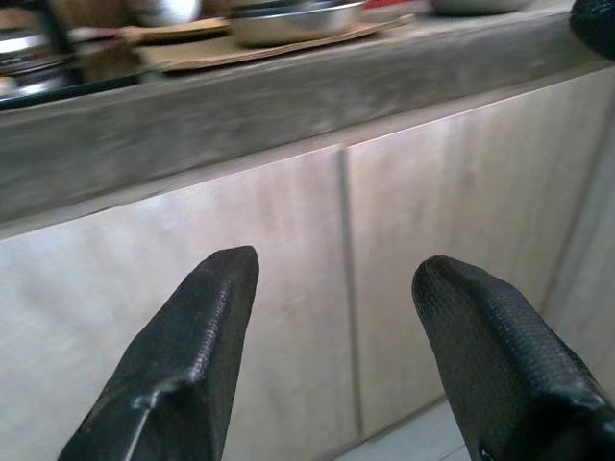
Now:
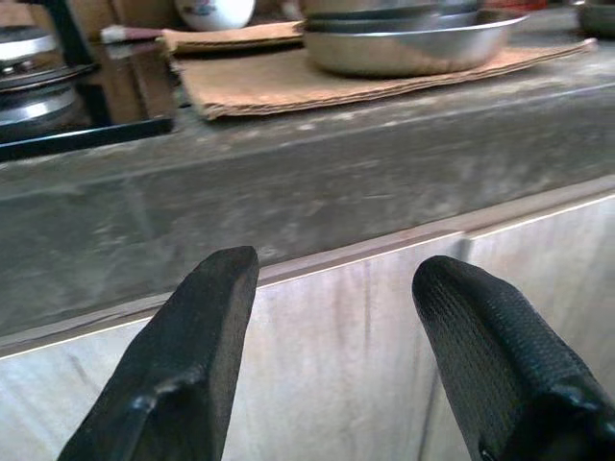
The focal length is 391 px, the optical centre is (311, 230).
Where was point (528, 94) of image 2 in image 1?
[365, 49]
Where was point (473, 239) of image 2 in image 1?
[349, 149]
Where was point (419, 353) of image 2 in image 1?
[331, 243]
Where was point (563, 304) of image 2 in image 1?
[433, 205]
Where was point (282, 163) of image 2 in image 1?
[211, 94]
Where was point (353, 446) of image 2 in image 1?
[295, 326]
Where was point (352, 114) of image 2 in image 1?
[253, 65]
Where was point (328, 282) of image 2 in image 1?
[252, 179]
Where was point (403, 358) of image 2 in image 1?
[319, 245]
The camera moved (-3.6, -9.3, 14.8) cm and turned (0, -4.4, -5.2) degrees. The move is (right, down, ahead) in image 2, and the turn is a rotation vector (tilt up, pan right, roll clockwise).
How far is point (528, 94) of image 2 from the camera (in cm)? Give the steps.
Same point in image 1: (365, 49)
Lens distortion: small
Corrected for the turn = (365, 49) rotated by (0, 4.4, 5.2) degrees = (412, 53)
Shift in x = 412 - 528 = -116 px
Pixels from centre = 412 - 311 = 101 px
Depth = (focal length × move right - pixels from centre × move ahead) / shift = (391 × (-3.6) - 101 × 14.8) / (-116) = (-1407.6 - 1494.8) / (-116) = -2902.4 / (-116) = 25.0 cm
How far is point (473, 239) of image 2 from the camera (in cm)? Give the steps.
Same point in image 1: (349, 149)
Lens distortion: small
Corrected for the turn = (349, 149) rotated by (0, 4.4, 5.2) degrees = (387, 153)
Shift in x = 387 - 473 = -86 px
Pixels from centre = 387 - 311 = 76 px
Depth = (focal length × move right - pixels from centre × move ahead) / shift = (391 × (-3.6) - 76 × 14.8) / (-86) = (-1407.6 - 1124.8) / (-86) = -2532.4 / (-86) = 29.4 cm
